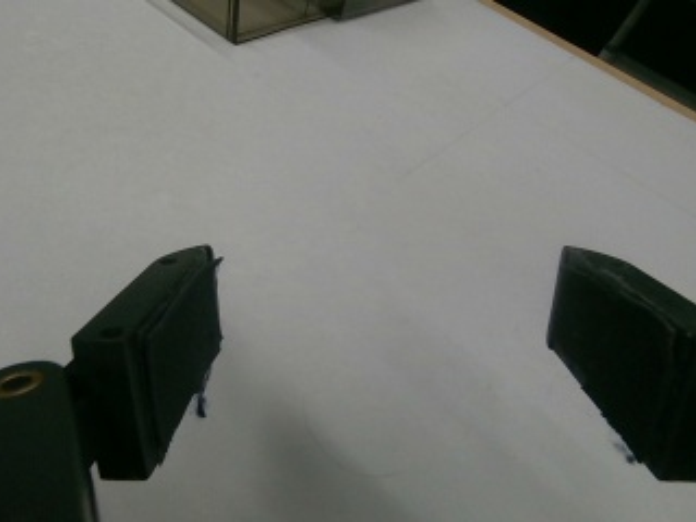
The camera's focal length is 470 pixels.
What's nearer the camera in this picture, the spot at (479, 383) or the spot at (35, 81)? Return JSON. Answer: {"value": "spot at (479, 383)"}
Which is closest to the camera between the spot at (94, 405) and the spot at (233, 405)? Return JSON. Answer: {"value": "spot at (94, 405)"}
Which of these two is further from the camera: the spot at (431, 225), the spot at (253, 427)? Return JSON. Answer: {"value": "spot at (431, 225)"}
